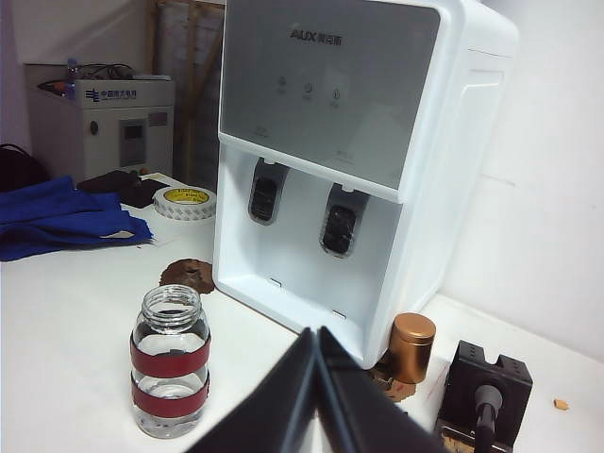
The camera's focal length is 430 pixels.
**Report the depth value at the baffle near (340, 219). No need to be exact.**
The distance between the lens and the baffle near (340, 219) is 45 cm.

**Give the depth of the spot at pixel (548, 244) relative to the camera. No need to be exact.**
The image puts the spot at pixel (548, 244) at a depth of 57 cm.

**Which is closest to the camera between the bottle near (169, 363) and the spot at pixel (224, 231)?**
Of the spot at pixel (224, 231) and the bottle near (169, 363), the one nearer the lens is the bottle near (169, 363).

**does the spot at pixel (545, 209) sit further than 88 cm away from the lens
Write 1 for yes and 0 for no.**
0

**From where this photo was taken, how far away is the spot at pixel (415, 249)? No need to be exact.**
The distance between the lens and the spot at pixel (415, 249) is 46 cm.

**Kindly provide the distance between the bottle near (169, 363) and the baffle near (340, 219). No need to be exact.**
The baffle near (340, 219) lies at a distance from the bottle near (169, 363) of about 21 cm.

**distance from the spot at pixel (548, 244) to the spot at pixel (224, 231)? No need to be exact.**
The spot at pixel (224, 231) lies at a distance from the spot at pixel (548, 244) of about 43 cm.

